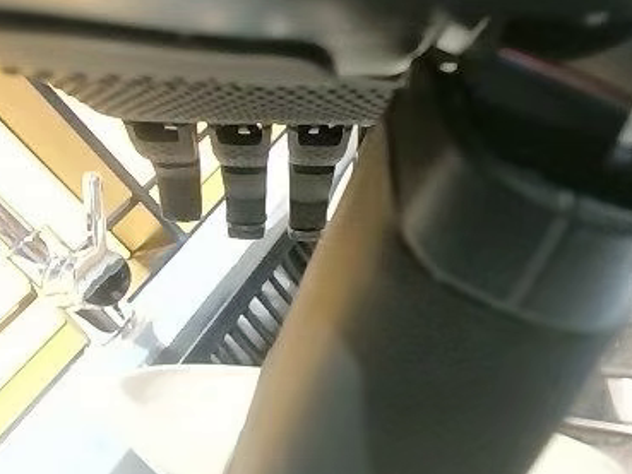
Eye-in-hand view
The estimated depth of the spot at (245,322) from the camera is 16 inches.
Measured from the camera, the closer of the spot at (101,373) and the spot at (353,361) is the spot at (353,361).
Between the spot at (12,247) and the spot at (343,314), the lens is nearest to the spot at (343,314).
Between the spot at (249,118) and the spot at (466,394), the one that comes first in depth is the spot at (466,394).
